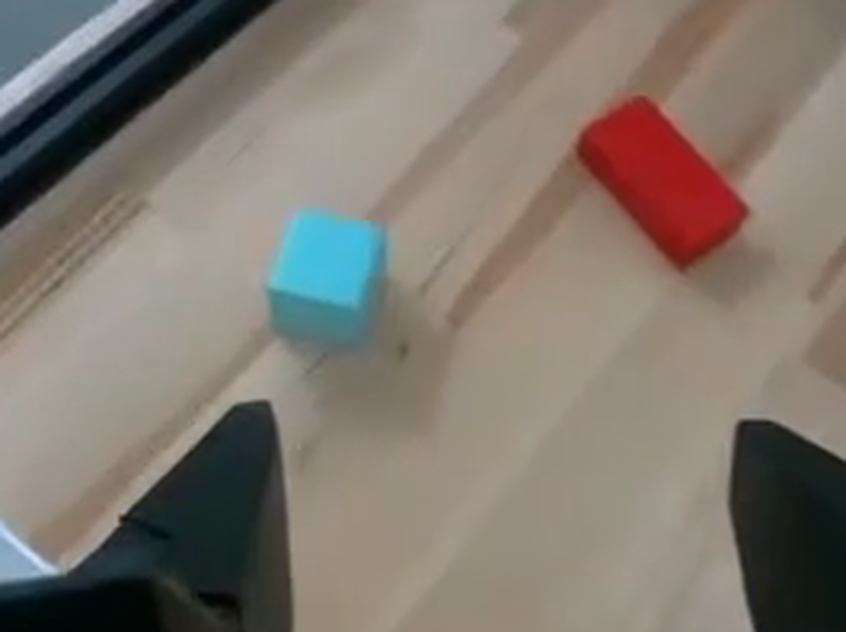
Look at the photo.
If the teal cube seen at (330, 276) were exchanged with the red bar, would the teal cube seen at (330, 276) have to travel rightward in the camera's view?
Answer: yes
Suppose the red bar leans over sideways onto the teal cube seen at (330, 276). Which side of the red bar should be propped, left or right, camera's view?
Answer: left
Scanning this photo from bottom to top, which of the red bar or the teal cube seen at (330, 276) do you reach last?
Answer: the red bar
